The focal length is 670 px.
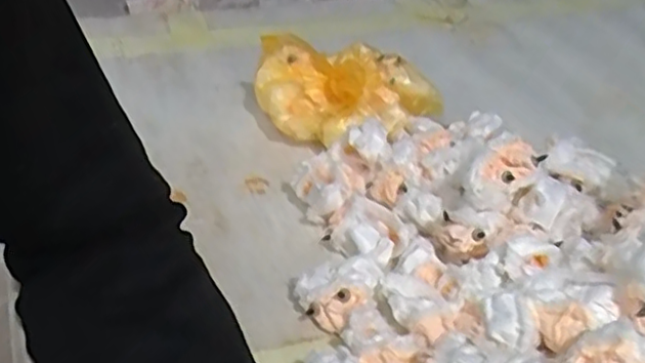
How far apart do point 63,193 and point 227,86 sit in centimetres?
33.8

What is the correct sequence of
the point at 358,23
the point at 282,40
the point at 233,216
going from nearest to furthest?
the point at 233,216 < the point at 282,40 < the point at 358,23

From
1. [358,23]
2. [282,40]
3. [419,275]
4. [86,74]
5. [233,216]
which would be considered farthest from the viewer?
[358,23]

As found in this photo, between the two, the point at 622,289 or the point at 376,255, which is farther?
the point at 376,255

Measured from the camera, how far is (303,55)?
23.31 inches

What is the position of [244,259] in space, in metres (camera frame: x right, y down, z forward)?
(-0.056, 0.056, 0.486)

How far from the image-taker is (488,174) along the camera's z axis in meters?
0.468

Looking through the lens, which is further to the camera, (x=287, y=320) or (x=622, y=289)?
(x=287, y=320)

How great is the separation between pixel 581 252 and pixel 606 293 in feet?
0.146

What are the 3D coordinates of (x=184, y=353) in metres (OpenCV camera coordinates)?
(-0.069, 0.086, 0.338)

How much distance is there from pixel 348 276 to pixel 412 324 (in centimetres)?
5.5

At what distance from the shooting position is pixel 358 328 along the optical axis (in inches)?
16.34

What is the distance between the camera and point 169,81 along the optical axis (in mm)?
663

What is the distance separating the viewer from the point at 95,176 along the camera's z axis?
1.207 ft

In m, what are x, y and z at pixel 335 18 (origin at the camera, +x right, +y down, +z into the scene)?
(0.017, -0.220, 0.914)

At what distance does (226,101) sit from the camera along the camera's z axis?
0.652 meters

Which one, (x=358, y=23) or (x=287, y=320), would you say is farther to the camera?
(x=358, y=23)

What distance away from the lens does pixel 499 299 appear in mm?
399

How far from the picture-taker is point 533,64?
744 mm

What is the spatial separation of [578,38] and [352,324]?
0.549 metres

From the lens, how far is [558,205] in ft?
1.514

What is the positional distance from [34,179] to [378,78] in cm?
32.6

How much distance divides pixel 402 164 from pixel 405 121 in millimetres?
73
